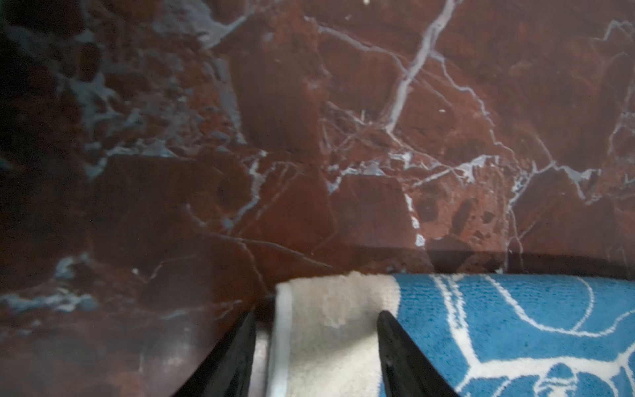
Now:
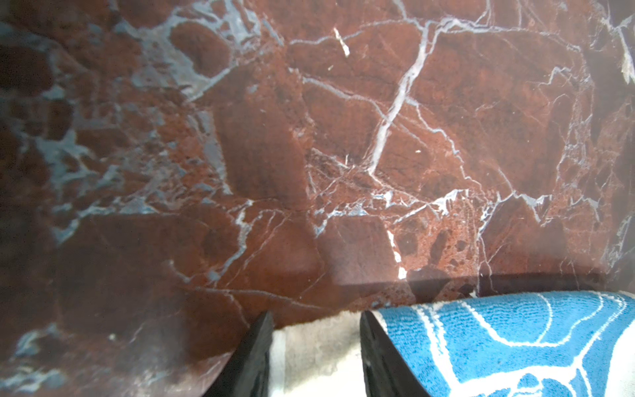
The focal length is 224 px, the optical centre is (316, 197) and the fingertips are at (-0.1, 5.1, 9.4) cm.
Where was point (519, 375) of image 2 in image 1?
[550, 364]
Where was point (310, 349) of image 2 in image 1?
[318, 300]
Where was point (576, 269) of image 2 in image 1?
[627, 257]
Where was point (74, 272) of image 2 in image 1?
[103, 207]
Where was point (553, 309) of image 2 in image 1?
[595, 295]
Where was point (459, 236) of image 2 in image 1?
[486, 206]
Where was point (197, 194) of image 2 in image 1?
[213, 141]
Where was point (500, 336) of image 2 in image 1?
[529, 316]
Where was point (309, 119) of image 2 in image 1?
[324, 71]
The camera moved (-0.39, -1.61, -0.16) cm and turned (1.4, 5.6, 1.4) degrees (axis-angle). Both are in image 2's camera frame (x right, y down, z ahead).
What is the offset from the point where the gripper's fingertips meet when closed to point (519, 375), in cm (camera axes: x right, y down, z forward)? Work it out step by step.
In image 1: (550, 364)
Lens distortion: small
Corrected for the turn = (550, 364) rotated by (-1.4, -5.6, -1.4) degrees = (515, 352)
Disparity in y = 352 - 375 = -23 px
Pixels from centre = 352 - 197 = 155 px
Depth = (focal length * move down - pixels from centre * move ahead) / disparity = (224 * (-1.61) - 155 * (-0.16)) / (-23) = (-360.64 - (-24.8)) / (-23) = -335.84 / (-23) = 14.6 cm
Right of the camera ≈ 13.3 cm
Down from the camera ≈ 10.9 cm
From the fingertips = (right, down, depth) - fingertips = (13.3, 10.9, 14.6) - (-0.1, 5.1, 9.4) = (13.4, 5.8, 5.2) cm
Would closing now pinch that exact spot? no
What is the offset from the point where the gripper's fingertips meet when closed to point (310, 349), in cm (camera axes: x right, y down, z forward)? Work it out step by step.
In image 1: (318, 300)
Lens distortion: small, but non-square pixels can throw off triangulation
Estimated depth ≈ 10.1 cm
Right of the camera ≈ -0.2 cm
Down from the camera ≈ 6.4 cm
From the fingertips = (right, down, depth) - fingertips = (-0.2, 6.4, 10.1) - (-0.1, 5.1, 9.4) = (-0.1, 1.3, 0.7) cm
Would closing now pinch that exact spot? maybe
